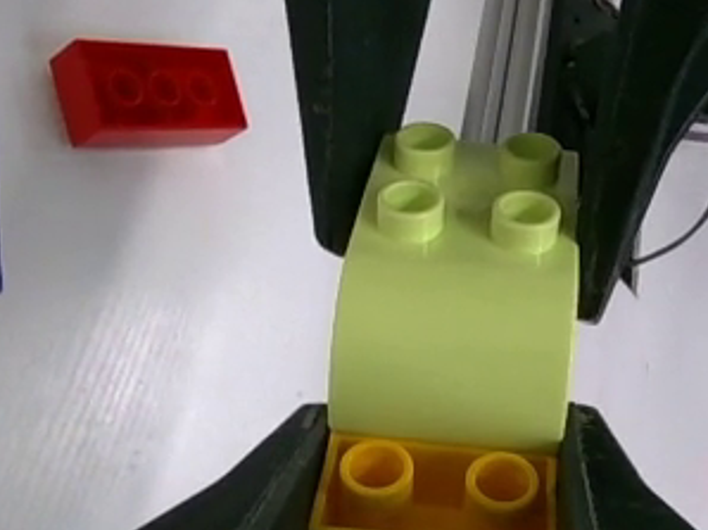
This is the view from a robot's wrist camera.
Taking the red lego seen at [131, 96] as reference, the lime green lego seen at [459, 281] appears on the right side in the photo.
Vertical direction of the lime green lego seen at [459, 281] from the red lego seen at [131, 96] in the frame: down
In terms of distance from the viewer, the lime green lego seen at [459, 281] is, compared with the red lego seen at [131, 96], closer.
